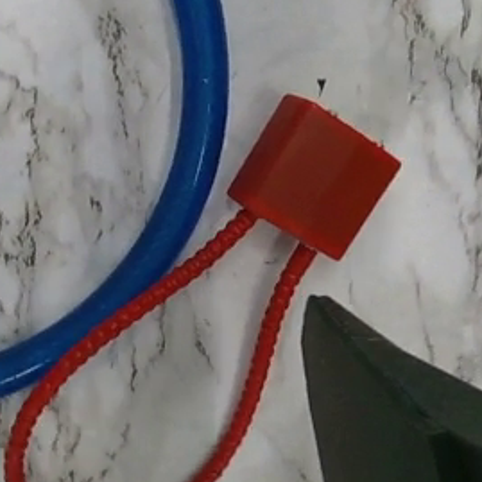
- width of the small red lock block at x=314, y=178? Give it in cm. Tell me briefly.
- My estimate is 3.3 centimetres.
- How far does the camera sit from the small red lock block at x=314, y=178? Give it in cm. Tell me briefly.
- Looks like 17.2 centimetres.
